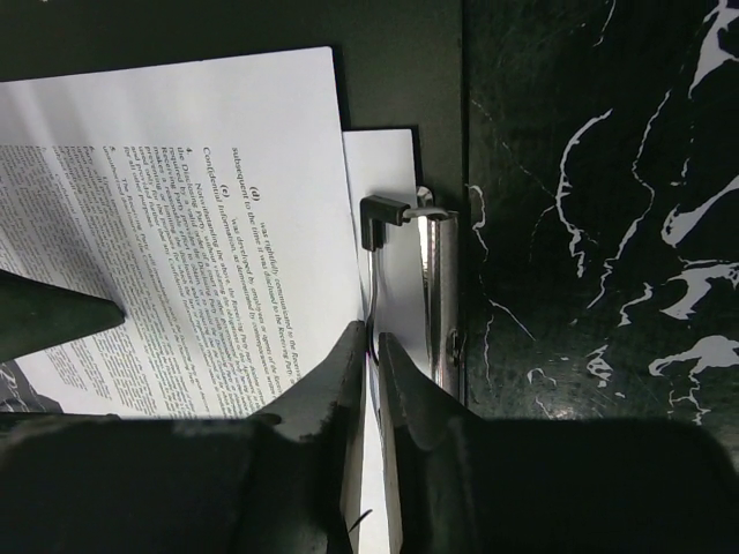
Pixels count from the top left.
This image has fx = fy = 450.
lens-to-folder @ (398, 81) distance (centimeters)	11.3
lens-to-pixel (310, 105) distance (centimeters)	12.6
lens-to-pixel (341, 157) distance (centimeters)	12.7
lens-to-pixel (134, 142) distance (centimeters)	16.6
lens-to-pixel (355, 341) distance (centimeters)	13.2
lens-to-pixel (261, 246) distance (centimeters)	15.7
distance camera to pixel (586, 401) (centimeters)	13.1
